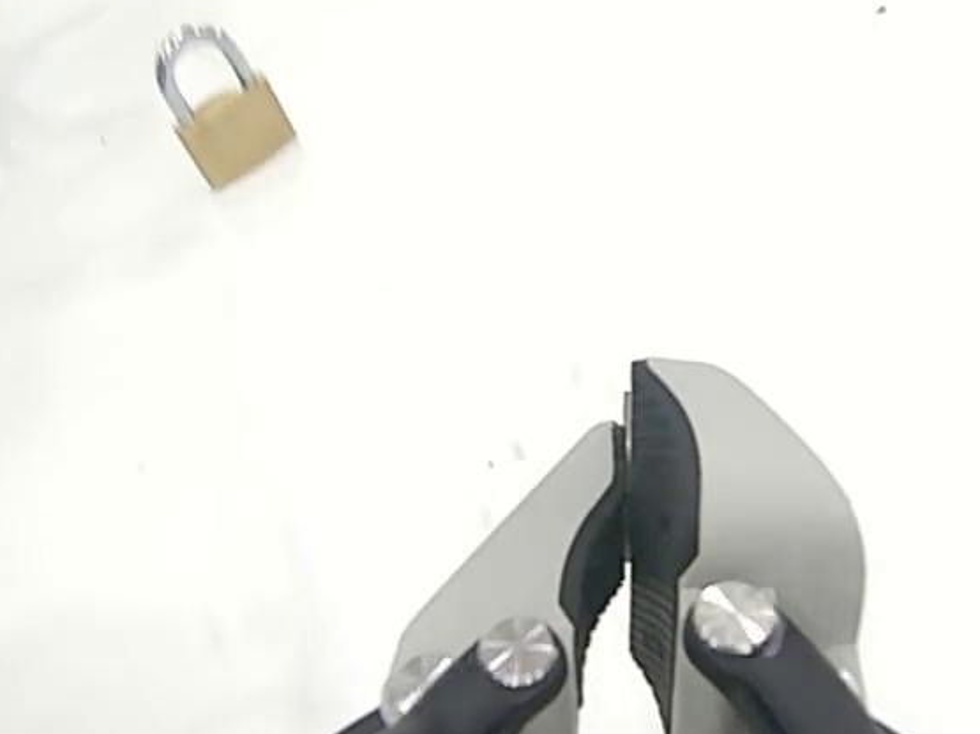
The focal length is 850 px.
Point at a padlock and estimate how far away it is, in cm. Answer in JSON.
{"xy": [233, 133], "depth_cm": 36.3}
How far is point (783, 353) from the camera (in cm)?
27.9
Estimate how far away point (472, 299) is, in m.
0.313
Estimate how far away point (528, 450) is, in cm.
27.2
